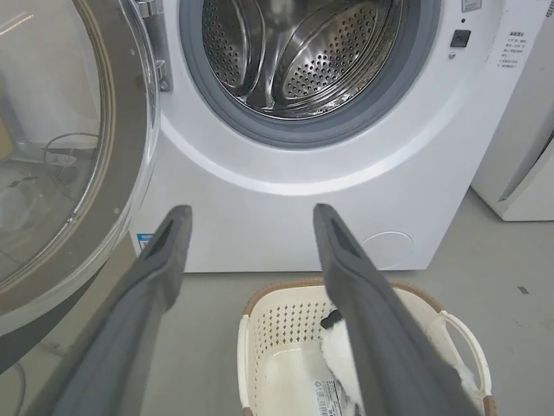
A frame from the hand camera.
Q: Say the depth of the spot at (552, 67). (in cm) No need to be exact. Leave out the unit.
A: 68
Q: Say the depth of the spot at (128, 2). (in cm) No need to be exact. Leave out the unit.
A: 31
Q: Say the depth of the spot at (249, 21). (in cm) No need to be exact. Leave out the unit.
A: 71
Q: Say the depth of the spot at (168, 117). (in cm) No need to be exact. Leave out the unit.
A: 46
Q: Say the depth of the spot at (340, 38). (in cm) No need to be exact. Leave out the unit.
A: 72
